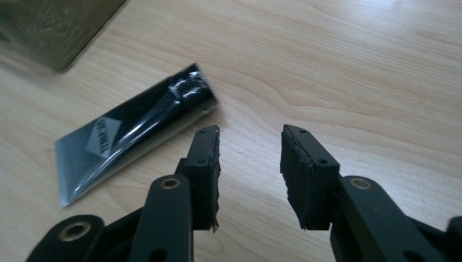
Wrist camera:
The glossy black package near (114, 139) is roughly 0.04 m across.
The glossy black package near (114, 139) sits 0.18 m from the camera.
